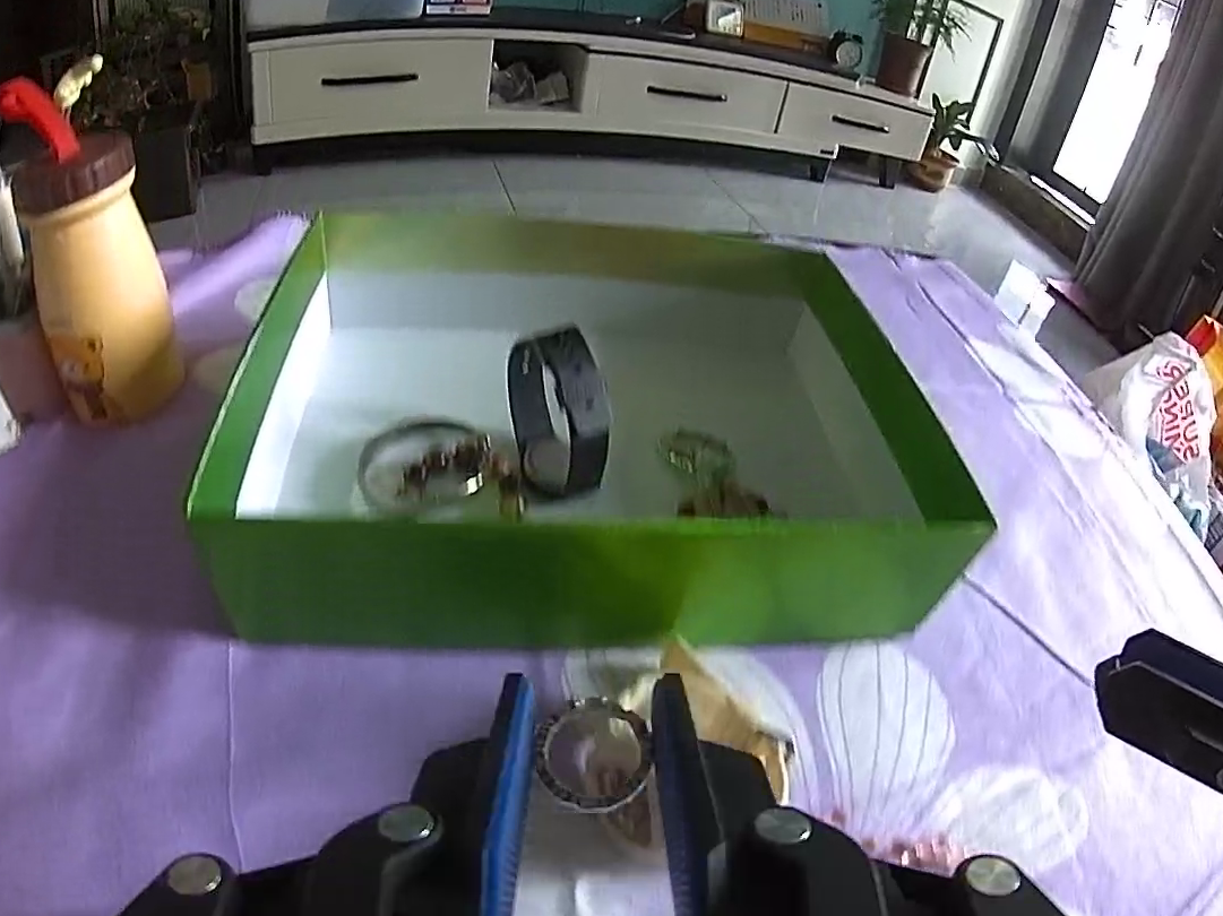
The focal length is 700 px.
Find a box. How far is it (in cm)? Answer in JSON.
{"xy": [392, 318], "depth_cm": 36.5}
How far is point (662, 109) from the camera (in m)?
1.657
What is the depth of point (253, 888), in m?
0.072
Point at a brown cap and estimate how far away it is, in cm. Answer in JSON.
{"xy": [45, 184], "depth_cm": 20.3}
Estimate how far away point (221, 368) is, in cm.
33.4
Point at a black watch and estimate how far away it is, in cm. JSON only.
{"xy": [579, 466], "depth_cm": 28.5}
